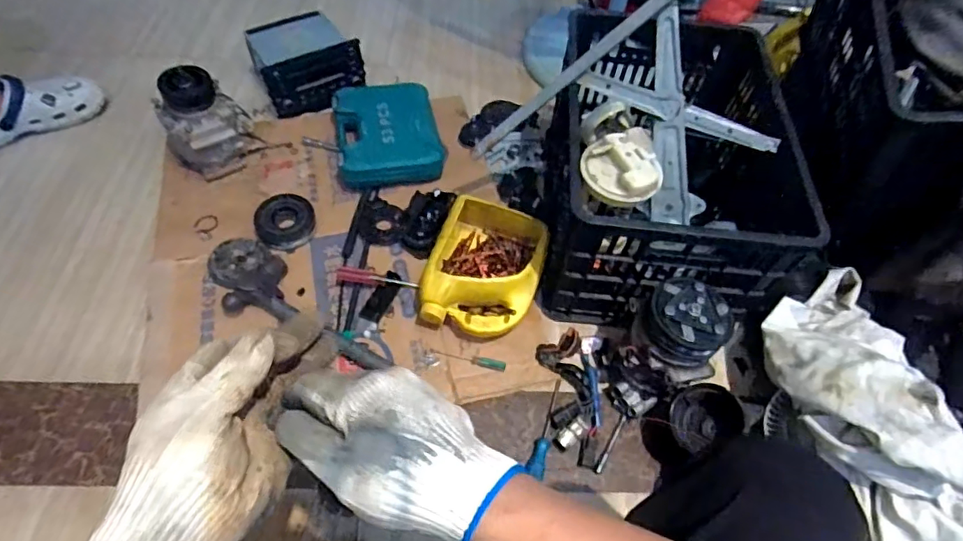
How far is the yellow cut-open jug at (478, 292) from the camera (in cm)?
89.3
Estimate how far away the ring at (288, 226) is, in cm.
96.3
